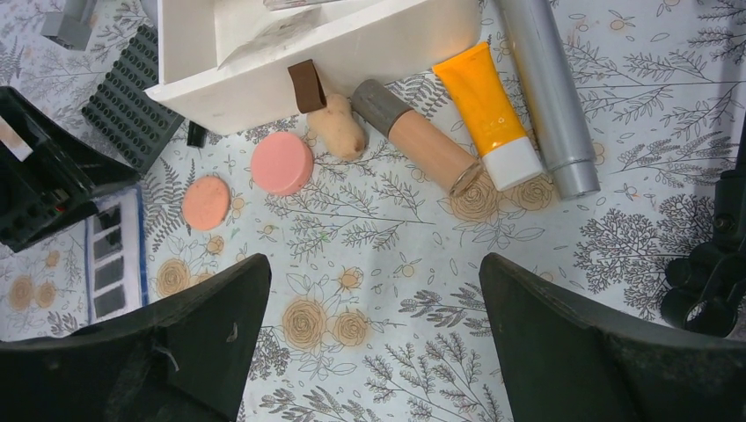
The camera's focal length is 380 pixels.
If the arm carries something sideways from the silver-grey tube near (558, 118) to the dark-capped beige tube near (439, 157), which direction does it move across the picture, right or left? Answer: left
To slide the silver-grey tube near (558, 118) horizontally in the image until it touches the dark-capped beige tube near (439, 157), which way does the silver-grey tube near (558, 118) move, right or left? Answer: left
